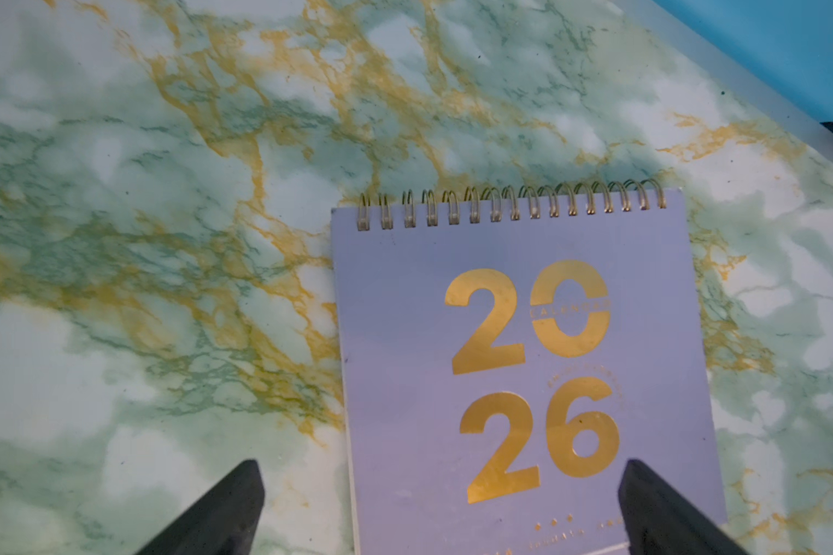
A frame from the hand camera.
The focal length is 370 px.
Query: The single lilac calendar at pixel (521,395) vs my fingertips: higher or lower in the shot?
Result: Higher.
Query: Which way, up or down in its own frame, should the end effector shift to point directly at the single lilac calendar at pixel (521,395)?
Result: Down.
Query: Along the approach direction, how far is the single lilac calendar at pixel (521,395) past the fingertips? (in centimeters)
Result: 5.1 cm.
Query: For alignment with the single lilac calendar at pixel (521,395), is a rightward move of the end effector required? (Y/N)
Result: Y.
